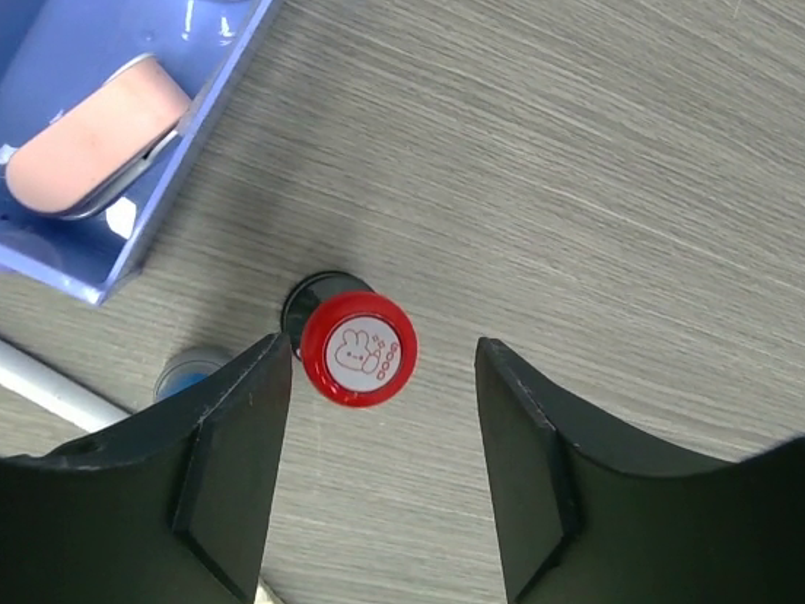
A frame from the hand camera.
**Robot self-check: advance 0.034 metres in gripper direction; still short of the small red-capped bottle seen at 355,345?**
No

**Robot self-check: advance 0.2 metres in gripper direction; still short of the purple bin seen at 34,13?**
No

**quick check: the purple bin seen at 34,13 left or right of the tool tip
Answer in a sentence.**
In the photo, the purple bin seen at 34,13 is found to the left of the gripper.

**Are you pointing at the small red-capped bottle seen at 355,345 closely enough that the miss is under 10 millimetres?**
No

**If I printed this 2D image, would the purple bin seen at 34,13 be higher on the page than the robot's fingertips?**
Yes.

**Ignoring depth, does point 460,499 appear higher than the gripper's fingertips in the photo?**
No.

